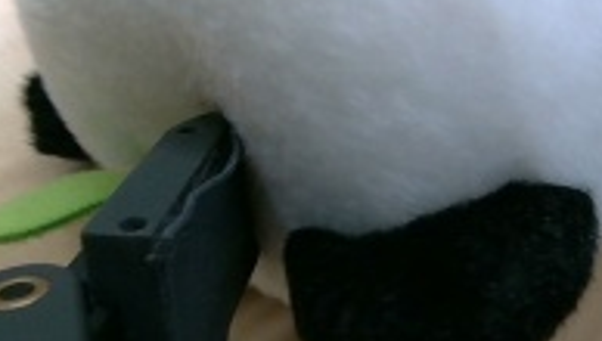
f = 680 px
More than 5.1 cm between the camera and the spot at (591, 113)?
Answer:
Yes
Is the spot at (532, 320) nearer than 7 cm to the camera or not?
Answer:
No
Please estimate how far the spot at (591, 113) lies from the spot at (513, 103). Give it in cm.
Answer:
Around 1.2 cm
